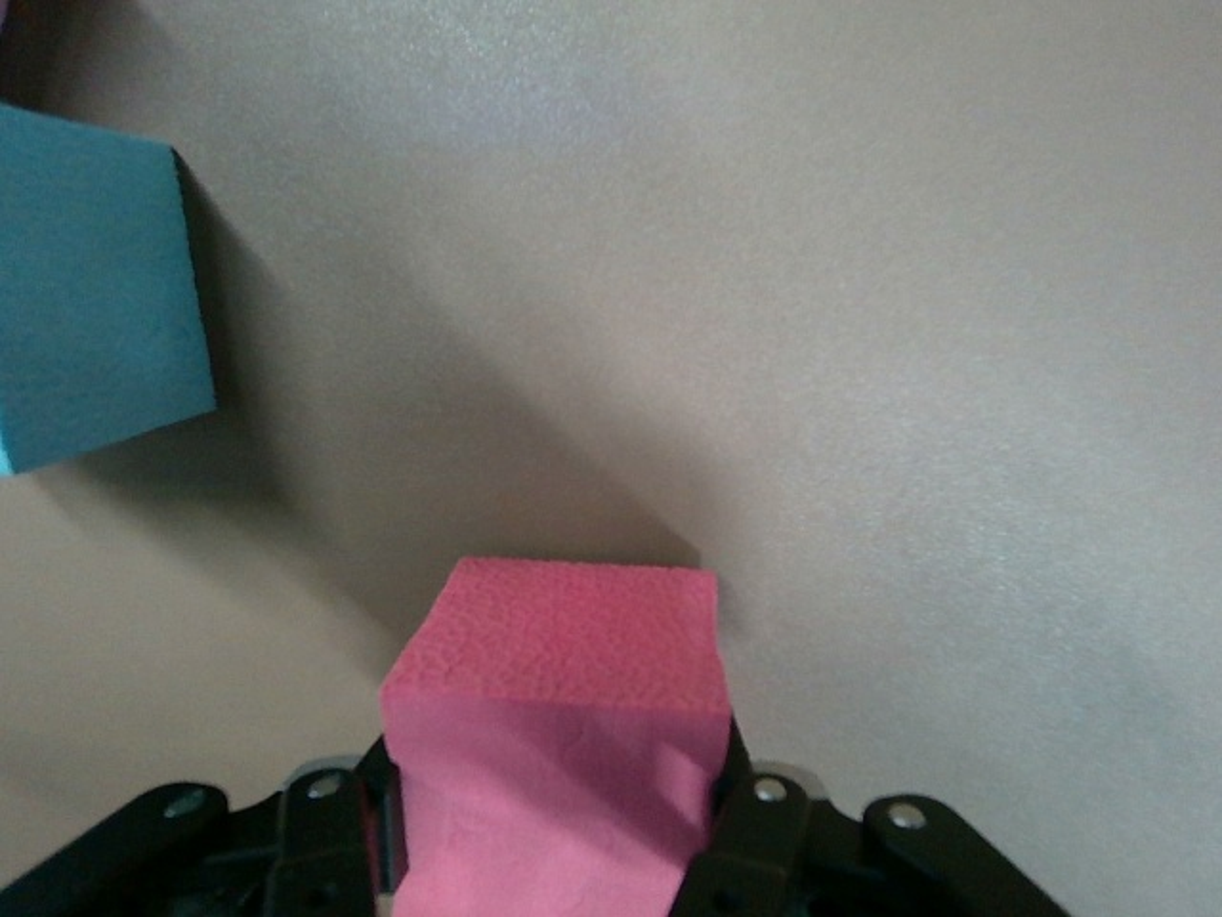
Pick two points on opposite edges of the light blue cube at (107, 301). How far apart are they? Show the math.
Actual span ≈ 6.2 cm
Edges: (107, 130), (107, 446)
Span in the image = 446 - 130 = 316 px
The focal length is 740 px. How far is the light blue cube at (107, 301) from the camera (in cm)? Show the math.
Distance = focal length · actual span / span in the image = 740 · 6.2 / 316 = 14.5 cm
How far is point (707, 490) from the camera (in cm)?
17.3
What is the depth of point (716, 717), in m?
0.121
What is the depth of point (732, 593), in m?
0.179
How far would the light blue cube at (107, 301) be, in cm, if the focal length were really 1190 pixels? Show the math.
Distance = focal length · actual span / span in the image = 1190 · 6.2 / 316 = 23.3 cm
